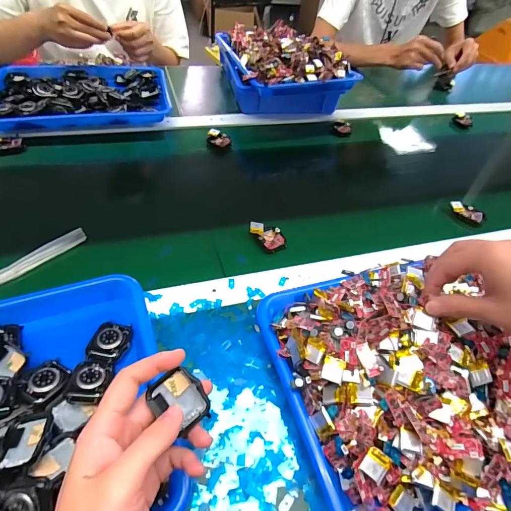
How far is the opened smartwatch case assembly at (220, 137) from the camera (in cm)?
66.8
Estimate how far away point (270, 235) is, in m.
0.490
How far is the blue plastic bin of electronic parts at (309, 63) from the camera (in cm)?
77.9
